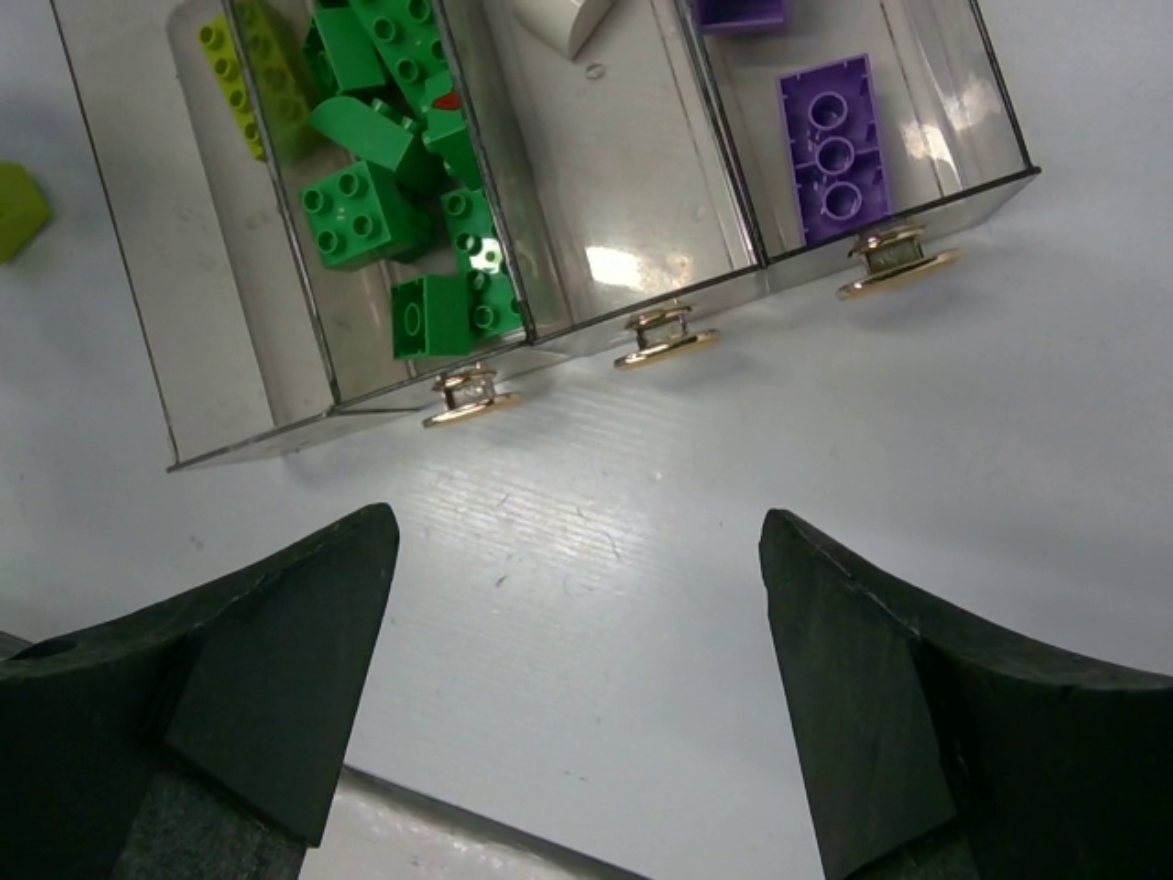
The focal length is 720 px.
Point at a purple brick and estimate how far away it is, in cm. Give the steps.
Location: (829, 105)
Edges: (792, 157), (878, 143)
Span in the image = √((878 - 792)² + (157 - 143)²) = 87 px
Actual span ≈ 3.0 cm
Depth = focal length · actual span / span in the image = 720 · 3.0 / 87 = 24.8 cm
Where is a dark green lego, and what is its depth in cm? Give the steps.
Location: (363, 220)
Edges: (314, 235), (412, 202)
Span in the image = √((412 - 314)² + (235 - 202)²) = 103 px
Actual span ≈ 4.0 cm
Depth = focal length · actual span / span in the image = 720 · 4.0 / 103 = 28.0 cm
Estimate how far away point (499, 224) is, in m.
0.24
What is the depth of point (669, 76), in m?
0.29
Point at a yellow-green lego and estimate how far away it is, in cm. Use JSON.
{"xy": [26, 211], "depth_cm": 35.8}
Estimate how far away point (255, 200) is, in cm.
33.8
